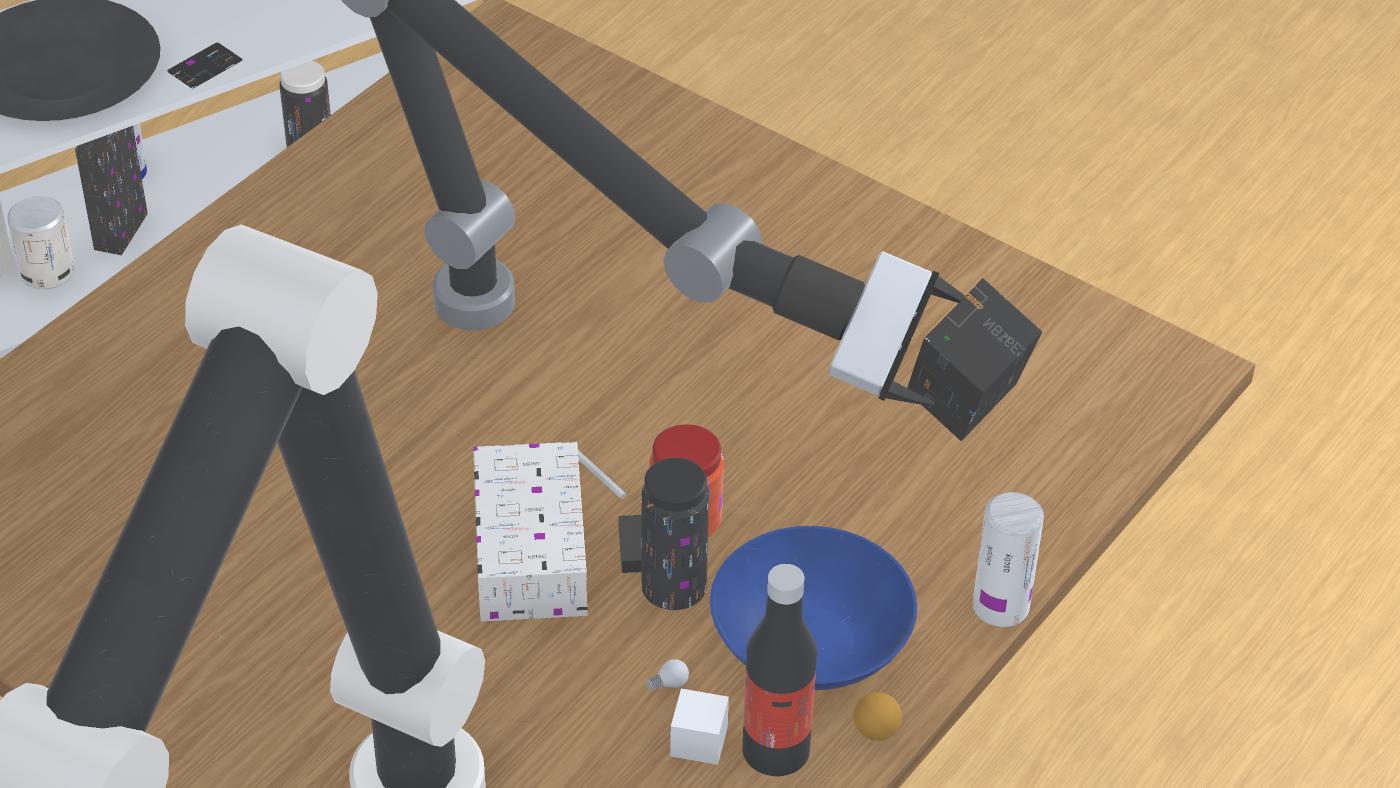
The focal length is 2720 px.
Question: what is distance of pixel [882, 649] to the camera
Answer in centimeters.
Answer: approx. 248cm

Question: Find the distance between the bottle at [780, 680] and the camera. Answer in centimeters.
Answer: approx. 230cm

Question: How far is the cube at [699, 726] from me, looking through this camera? Answer in centimeters.
Answer: approx. 238cm

Question: which is nearer, pixel [712, 27] or the bulb at [669, 675]
Answer: the bulb at [669, 675]

Question: Ranking pixel [1245, 626] and the bowl at [838, 599] by distance from the camera, which comes out farther?
Answer: pixel [1245, 626]

Question: Which one's further back, pixel [285, 637] or pixel [324, 218]?
Answer: pixel [324, 218]

Question: Along the viewing direction, how far away is pixel [663, 446]? Answer in centimeters.
Answer: approx. 254cm

